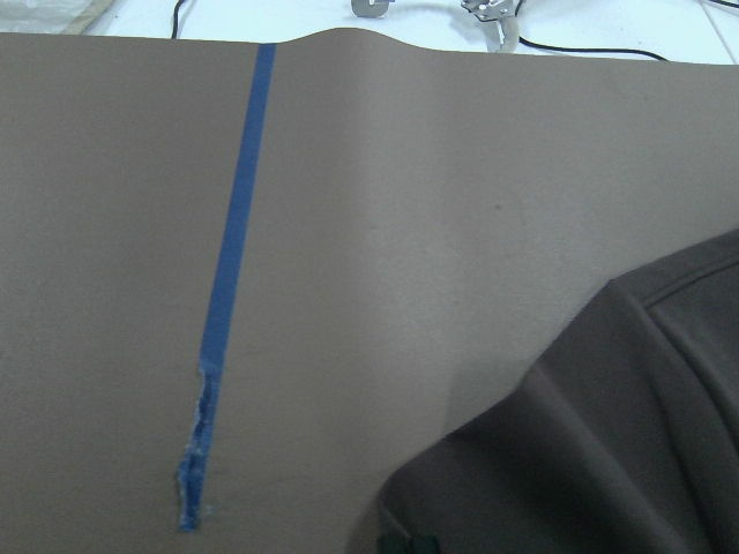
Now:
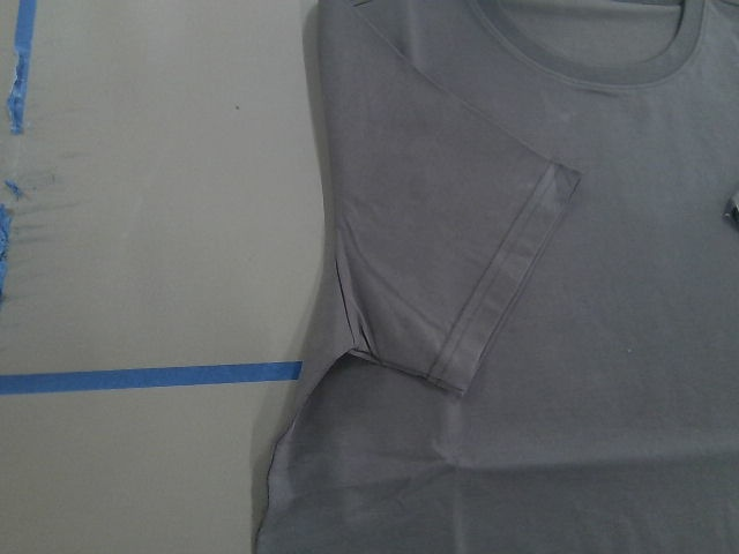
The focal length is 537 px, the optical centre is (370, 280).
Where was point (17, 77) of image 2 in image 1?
[200, 418]
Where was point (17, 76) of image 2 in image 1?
[200, 416]
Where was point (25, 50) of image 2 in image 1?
[215, 366]
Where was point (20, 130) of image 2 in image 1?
[195, 525]
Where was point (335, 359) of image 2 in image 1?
out of view
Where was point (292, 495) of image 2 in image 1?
out of view
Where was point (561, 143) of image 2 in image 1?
out of view
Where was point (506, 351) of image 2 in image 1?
out of view
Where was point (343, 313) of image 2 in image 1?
out of view
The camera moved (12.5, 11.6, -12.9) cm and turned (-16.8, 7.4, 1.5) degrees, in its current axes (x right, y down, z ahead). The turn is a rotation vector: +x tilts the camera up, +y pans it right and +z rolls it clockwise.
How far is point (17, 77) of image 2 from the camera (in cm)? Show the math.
In image 1: (200, 418)
Lens distortion: small
Corrected for the turn = (200, 418) rotated by (16.8, -7.4, -1.5) degrees = (128, 266)
Parallax in y = 266 - 77 = 189 px
Pixels from centre = 266 - 280 = -14 px
Depth = (focal length * move down - pixels from centre * move ahead) / parallax = (537 * 11.6 - (-14) * (-12.9)) / 189 = (6229.2 - 180.6) / 189 = 6048.6 / 189 = 32.0 cm
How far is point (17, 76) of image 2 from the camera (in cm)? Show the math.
In image 1: (200, 416)
Lens distortion: small
Corrected for the turn = (200, 416) rotated by (16.8, -7.4, -1.5) degrees = (128, 264)
Parallax in y = 264 - 76 = 188 px
Pixels from centre = 264 - 280 = -16 px
Depth = (focal length * move down - pixels from centre * move ahead) / parallax = (537 * 11.6 - (-16) * (-12.9)) / 188 = (6229.2 - 206.4) / 188 = 6022.8 / 188 = 32.0 cm
